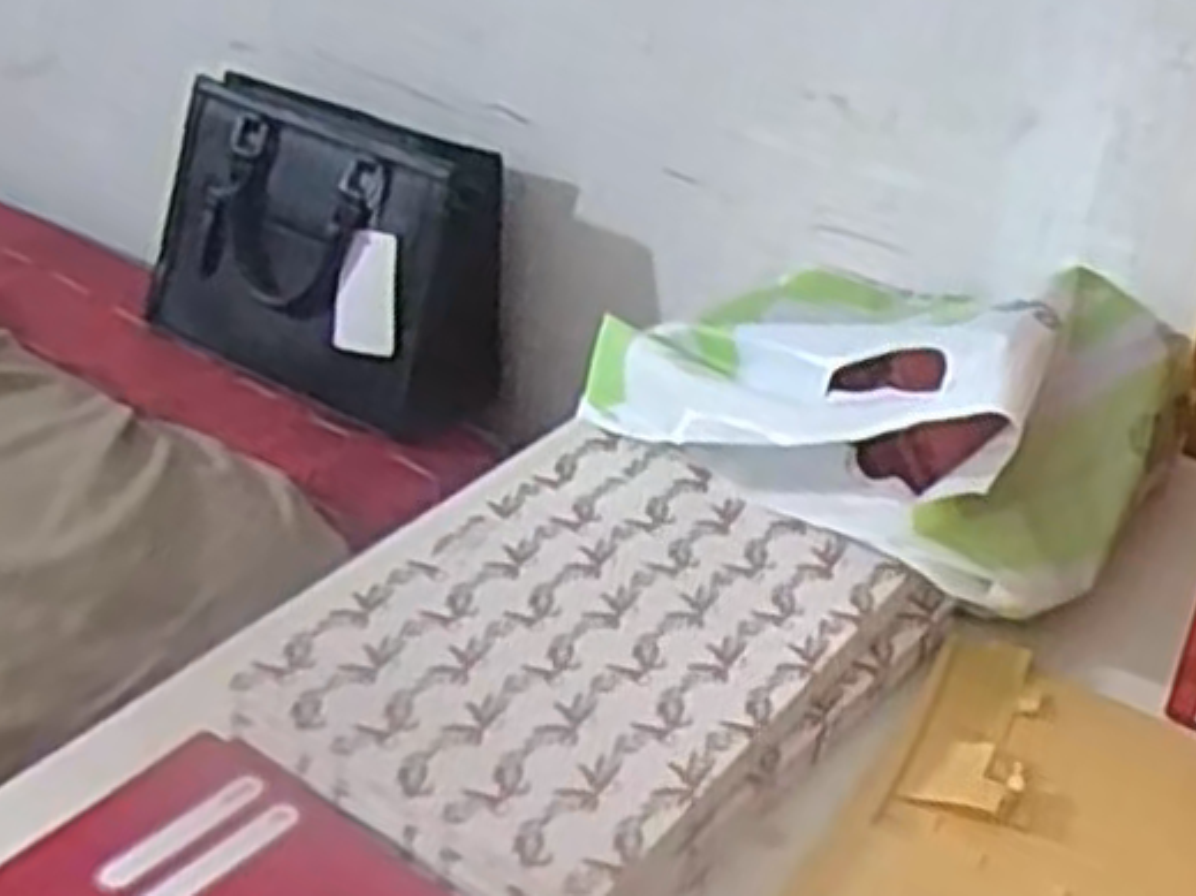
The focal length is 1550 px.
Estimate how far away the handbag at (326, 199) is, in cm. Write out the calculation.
Edge pixels: (165, 215), (499, 318)
True span ≈ 25.4 cm
Apparent span = √((499 - 165)² + (318 - 215)²) = 350 px
Depth = focal length × true span / apparent span = 1550 × 25.4 / 350 = 112.5 cm
